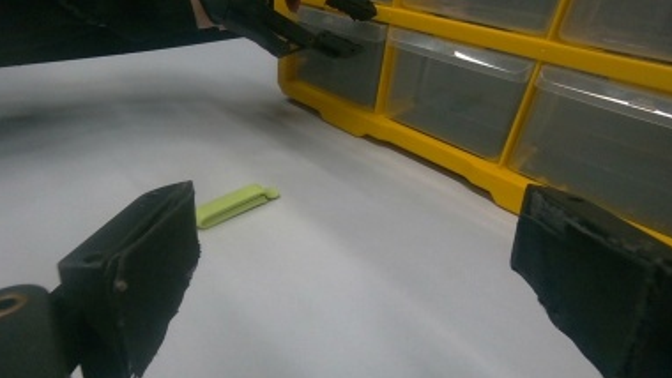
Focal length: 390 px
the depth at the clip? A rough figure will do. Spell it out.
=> twenty-six centimetres
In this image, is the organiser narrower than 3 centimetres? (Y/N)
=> N
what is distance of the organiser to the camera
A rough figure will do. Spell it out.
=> twenty-seven centimetres
